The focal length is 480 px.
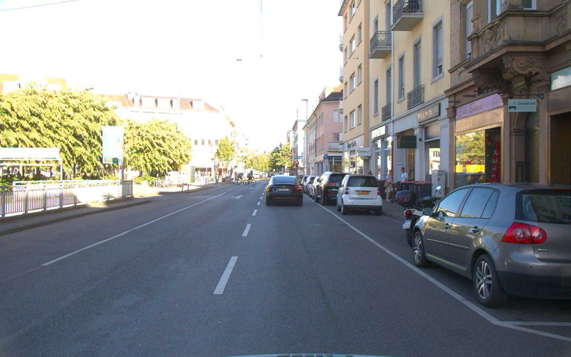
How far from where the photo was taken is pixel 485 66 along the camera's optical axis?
45.8ft

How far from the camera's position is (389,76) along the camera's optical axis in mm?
29971

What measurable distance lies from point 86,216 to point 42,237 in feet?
20.8

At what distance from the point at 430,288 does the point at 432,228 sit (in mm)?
1508

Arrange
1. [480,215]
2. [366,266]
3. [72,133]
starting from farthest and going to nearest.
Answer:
1. [72,133]
2. [366,266]
3. [480,215]

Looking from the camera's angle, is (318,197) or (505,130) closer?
(505,130)

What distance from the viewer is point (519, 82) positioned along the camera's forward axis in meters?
13.3

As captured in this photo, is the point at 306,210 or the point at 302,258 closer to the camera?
the point at 302,258

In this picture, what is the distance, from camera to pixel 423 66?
22693mm

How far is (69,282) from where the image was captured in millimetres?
6734

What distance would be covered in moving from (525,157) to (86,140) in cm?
3293

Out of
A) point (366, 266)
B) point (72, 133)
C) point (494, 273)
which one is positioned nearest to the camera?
point (494, 273)

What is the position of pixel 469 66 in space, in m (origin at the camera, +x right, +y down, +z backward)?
(5.38, -3.12, -14.39)

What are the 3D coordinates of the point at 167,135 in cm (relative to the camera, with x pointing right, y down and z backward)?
(-1333, -417, -5223)

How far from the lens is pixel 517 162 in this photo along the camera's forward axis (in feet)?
45.9

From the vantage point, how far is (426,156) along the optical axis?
2324 cm

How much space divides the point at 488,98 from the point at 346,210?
6465 millimetres

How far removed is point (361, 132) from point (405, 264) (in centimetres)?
3074

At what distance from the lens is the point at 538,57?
1220cm

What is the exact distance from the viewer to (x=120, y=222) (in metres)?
15.8

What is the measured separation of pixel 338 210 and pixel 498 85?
8634 millimetres

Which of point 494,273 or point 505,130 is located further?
point 505,130

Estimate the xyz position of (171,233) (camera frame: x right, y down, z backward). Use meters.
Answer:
(-3.04, 1.42, -12.29)
